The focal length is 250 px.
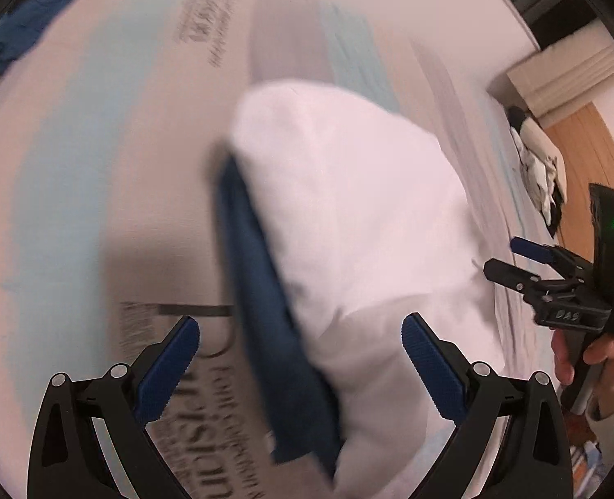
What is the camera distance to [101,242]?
0.16m

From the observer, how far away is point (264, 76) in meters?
0.27

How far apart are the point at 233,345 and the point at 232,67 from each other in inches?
12.69

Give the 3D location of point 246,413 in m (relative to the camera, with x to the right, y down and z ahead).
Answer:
(-0.046, 0.129, 0.166)

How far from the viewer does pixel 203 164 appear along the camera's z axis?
21.5cm

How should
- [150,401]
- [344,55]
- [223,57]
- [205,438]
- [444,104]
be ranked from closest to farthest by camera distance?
[150,401], [205,438], [223,57], [344,55], [444,104]

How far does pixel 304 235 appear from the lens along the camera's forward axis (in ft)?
0.54

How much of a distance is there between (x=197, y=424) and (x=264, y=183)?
189 mm

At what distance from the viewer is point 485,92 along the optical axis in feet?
2.04

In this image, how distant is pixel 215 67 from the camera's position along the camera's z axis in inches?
9.85

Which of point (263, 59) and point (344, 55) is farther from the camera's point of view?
point (344, 55)

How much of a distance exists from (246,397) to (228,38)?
0.44m

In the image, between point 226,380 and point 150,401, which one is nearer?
point 150,401

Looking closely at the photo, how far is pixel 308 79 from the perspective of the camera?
29.7 centimetres

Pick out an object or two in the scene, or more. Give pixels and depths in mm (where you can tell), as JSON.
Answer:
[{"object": "blue garment", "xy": [27, 25]}, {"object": "white garment", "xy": [342, 226]}, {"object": "striped bedsheet", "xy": [96, 185], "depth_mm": 171}]

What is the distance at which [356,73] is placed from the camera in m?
0.34

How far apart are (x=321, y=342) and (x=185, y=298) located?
10.7 cm

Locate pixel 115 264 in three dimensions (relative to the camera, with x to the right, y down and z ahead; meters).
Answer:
(-0.152, 0.012, 0.162)
